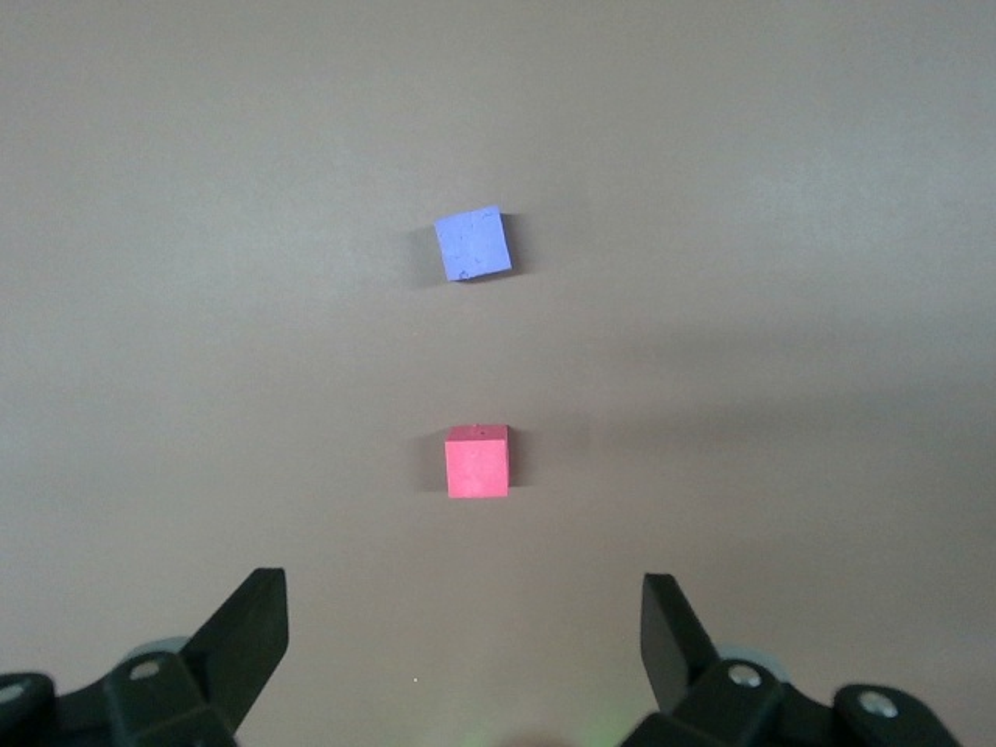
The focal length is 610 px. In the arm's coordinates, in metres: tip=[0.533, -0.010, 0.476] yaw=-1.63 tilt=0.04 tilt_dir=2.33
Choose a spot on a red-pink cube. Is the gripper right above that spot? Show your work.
Red-pink cube: pixel (476, 462)
Where the gripper would land: (507, 384)
Error right in the picture ≈ -0.030 m
Error up in the picture ≈ -0.071 m
Picture right, in the arm's axes = (cos(yaw), sin(yaw)) = (cos(-1.63), sin(-1.63)) = (-0.059, -0.998)
Picture up, in the arm's axes = (-sin(yaw), cos(yaw)) = (0.998, -0.059)
Move = error right × picture right + error up × picture up = -0.030 × (-0.059, -0.998) + (-0.071) × (0.998, -0.059) = (-0.069, 0.034) m
Target = tip + move = (0.533, -0.010) + (-0.069, 0.034) = (0.464, 0.024) m
Length of the move = √((-0.069)² + 0.034²) = 0.077 m
Lined up (within 0.02 m)? 0.077 ≥ 0.02, so no
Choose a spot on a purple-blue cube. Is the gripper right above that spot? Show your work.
Purple-blue cube: pixel (473, 245)
Where the gripper would land: (507, 384)
Error right in the picture ≈ -0.026 m
Error up in the picture ≈ 0.140 m
Picture right, in the arm's axes = (cos(yaw), sin(yaw)) = (cos(-1.63), sin(-1.63)) = (-0.059, -0.998)
Picture up, in the arm's axes = (-sin(yaw), cos(yaw)) = (0.998, -0.059)
Move = error right × picture right + error up × picture up = -0.026 × (-0.059, -0.998) + 0.140 × (0.998, -0.059) = (0.141, 0.018) m
Target = tip + move = (0.533, -0.010) + (0.141, 0.018) = (0.674, 0.008) m
Length of the move = √(0.141² + 0.018²) = 0.142 m
Lined up (within 0.02 m)? 0.142 ≥ 0.02, so no
